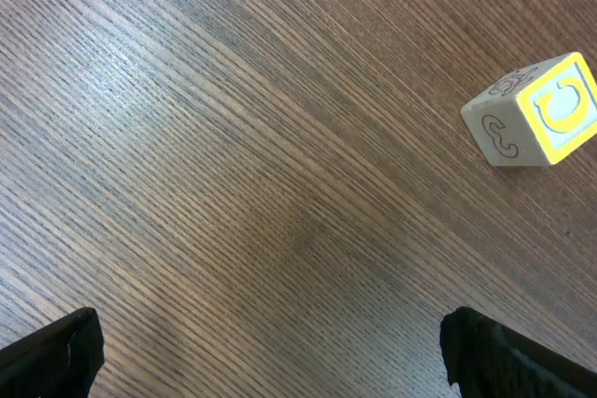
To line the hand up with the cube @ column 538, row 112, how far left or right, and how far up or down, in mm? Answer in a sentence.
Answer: The move is 92 mm to the right and 45 mm up.
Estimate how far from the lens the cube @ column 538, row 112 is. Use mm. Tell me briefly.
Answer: Around 125 mm.
